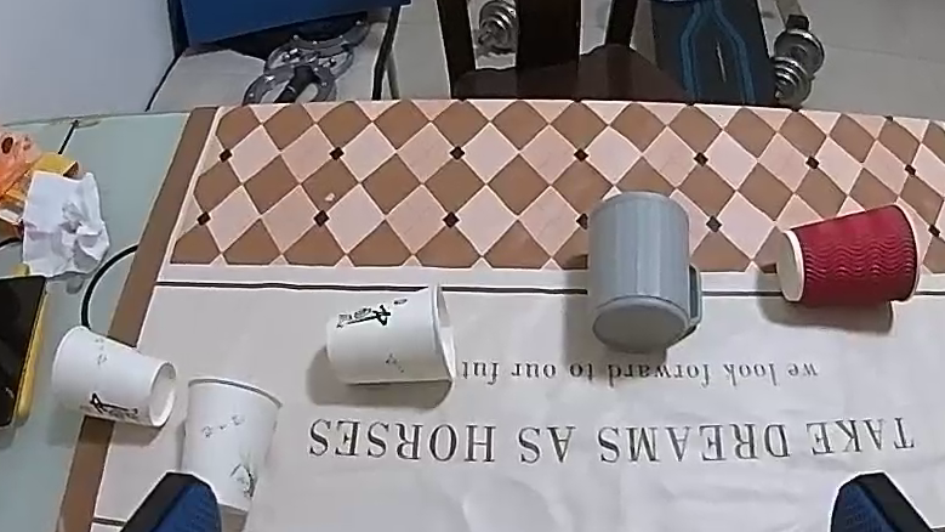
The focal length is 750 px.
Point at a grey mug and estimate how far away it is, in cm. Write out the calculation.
Location: (647, 299)
Edge pixels: (644, 192), (644, 351)
Apparent size = 351 − 192 = 159 px
Real size ≈ 11.9 cm
Distance = focal length × real size / apparent size = 750 × 11.9 / 159 = 56.1 cm
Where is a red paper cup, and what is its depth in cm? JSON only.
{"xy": [855, 261], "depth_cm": 54.7}
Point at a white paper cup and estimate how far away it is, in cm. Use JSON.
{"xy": [101, 377], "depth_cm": 48.2}
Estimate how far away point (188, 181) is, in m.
0.670
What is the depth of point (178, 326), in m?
0.575
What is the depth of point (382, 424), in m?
0.531
